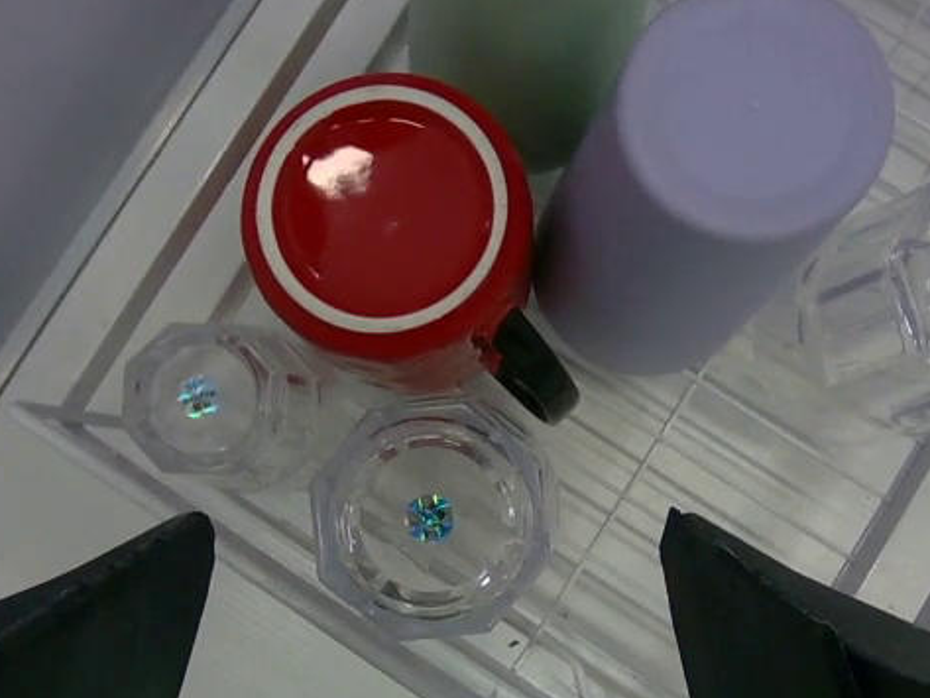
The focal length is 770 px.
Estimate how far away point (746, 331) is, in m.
0.335
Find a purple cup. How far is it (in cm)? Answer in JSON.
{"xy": [716, 170], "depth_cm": 16.8}
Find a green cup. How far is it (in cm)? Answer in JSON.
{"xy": [529, 22], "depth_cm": 20.7}
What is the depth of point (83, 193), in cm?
37.5
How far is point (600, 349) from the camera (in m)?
0.269
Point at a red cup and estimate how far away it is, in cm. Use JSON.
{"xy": [388, 219], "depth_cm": 21.2}
